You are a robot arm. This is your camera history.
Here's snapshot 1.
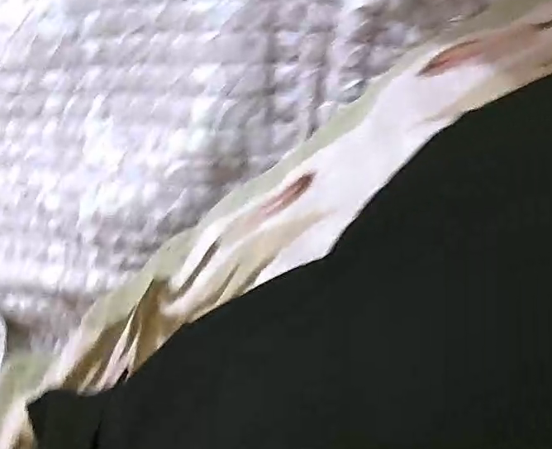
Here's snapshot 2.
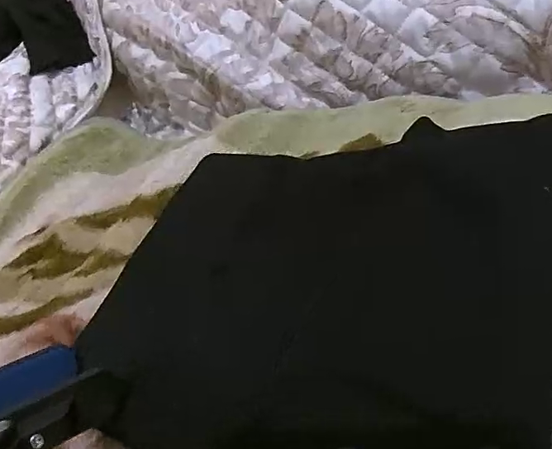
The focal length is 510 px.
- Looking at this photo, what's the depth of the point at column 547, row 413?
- Close to 4.5 inches.
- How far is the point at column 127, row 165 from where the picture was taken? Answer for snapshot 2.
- Looks like 21.2 inches.
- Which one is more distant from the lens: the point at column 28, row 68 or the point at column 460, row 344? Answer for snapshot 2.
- The more distant is the point at column 28, row 68.
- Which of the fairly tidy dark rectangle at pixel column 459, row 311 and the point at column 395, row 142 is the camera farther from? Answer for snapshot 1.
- The point at column 395, row 142 is the farther one.
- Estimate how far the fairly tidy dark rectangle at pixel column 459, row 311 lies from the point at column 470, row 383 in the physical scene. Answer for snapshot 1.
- Approximately 1.1 inches.
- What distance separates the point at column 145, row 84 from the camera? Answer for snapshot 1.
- About 22.7 inches from the camera.
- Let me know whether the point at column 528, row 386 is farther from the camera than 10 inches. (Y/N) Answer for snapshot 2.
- N
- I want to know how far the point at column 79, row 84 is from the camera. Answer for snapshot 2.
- Close to 23.5 inches.
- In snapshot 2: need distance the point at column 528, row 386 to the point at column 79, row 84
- Close to 24.4 inches.
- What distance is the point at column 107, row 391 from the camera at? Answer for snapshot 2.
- The point at column 107, row 391 sits about 6.8 inches away.
